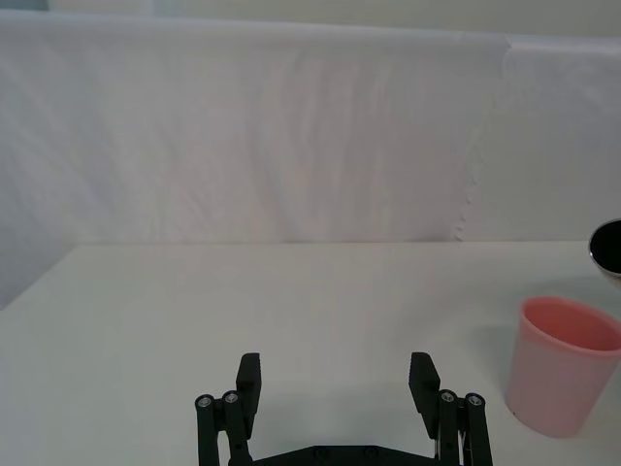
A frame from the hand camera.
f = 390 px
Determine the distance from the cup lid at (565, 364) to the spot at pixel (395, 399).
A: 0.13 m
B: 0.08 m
A
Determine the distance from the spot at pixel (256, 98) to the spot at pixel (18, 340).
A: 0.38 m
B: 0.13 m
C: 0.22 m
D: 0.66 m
A
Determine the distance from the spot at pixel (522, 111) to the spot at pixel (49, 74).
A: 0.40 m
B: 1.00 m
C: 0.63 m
C
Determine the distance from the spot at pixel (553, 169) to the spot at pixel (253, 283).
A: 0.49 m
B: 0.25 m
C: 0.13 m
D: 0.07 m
A
